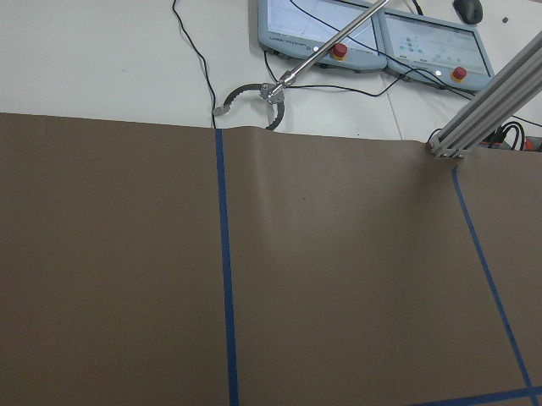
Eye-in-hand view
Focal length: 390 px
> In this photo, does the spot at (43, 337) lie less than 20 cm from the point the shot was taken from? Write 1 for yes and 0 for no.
0
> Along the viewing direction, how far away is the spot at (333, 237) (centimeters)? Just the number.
55.5
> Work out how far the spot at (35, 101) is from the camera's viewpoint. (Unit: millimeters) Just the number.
650
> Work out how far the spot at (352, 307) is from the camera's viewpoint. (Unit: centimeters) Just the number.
51.4
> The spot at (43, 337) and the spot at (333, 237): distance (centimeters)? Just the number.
36.8
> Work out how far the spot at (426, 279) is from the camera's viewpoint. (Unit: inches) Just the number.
22.1
